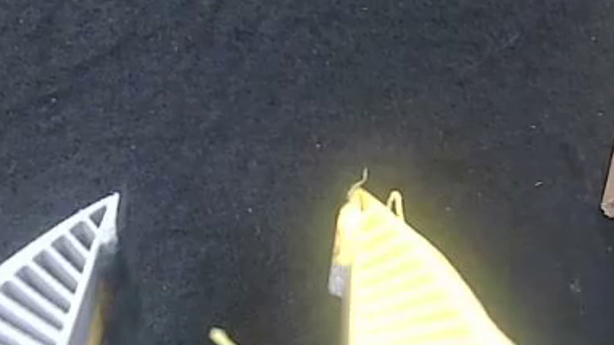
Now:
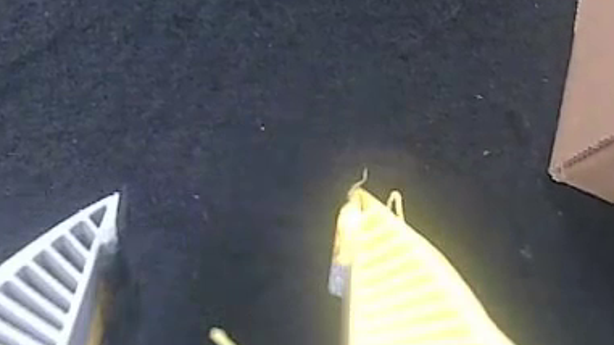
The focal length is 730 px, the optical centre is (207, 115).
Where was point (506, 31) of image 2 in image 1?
[563, 62]
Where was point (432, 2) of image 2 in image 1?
[490, 29]
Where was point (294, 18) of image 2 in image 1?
[352, 37]
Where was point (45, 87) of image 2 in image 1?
[107, 92]
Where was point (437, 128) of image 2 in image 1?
[491, 155]
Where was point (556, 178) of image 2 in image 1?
[609, 213]
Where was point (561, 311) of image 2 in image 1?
out of view
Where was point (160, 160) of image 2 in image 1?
[215, 171]
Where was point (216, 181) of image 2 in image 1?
[270, 195]
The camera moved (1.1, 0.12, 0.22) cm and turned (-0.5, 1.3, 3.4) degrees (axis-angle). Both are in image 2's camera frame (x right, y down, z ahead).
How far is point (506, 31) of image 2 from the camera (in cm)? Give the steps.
In image 1: (563, 62)
Lens distortion: small
With the camera's turn undone = (563, 62) rotated by (0.5, -1.3, -3.4) degrees = (539, 36)
Disparity in x = 539 - 506 = 33 px
Pixels from centre = 539 - 207 = 332 px
Depth = (focal length * move right - pixels from centre * move ahead) / disparity = (730 * 1.1 - 332 * 0.22) / 33 = (803 - 73.04) / 33 = 729.96 / 33 = 22.1 cm
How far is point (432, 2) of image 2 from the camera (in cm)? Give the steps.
In image 1: (490, 29)
Lens distortion: small
With the camera's turn undone = (490, 29) rotated by (0.5, -1.3, -3.4) degrees = (466, 7)
Disparity in x = 466 - 432 = 34 px
Pixels from centre = 466 - 207 = 259 px
Depth = (focal length * move right - pixels from centre * move ahead) / disparity = (730 * 1.1 - 259 * 0.22) / 34 = (803 - 56.98) / 34 = 746.02 / 34 = 21.9 cm
